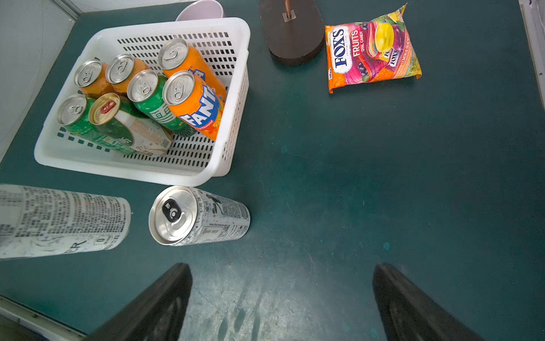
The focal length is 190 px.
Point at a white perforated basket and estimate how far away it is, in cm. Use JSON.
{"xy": [197, 159], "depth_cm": 37.8}
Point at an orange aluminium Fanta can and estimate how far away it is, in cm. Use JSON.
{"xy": [192, 101], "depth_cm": 27.4}
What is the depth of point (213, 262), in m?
0.318
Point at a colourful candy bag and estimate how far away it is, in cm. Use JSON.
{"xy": [371, 53], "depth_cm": 33.7}
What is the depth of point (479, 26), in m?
0.349
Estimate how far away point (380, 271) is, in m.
0.088
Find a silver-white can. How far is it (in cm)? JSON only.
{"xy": [192, 216], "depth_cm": 18.9}
